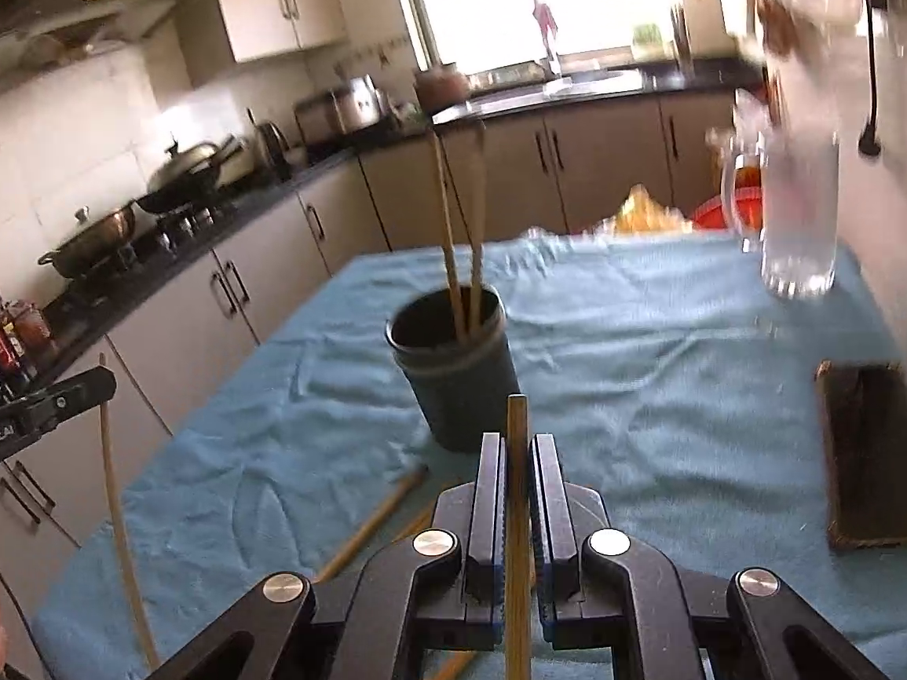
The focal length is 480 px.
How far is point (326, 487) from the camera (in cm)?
34.5
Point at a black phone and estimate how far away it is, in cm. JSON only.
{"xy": [881, 497], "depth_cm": 21.4}
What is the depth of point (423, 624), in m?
0.063
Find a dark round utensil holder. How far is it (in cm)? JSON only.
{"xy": [462, 383], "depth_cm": 31.2}
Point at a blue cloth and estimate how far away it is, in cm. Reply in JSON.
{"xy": [667, 376], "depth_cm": 36.9}
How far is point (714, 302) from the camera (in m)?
0.438
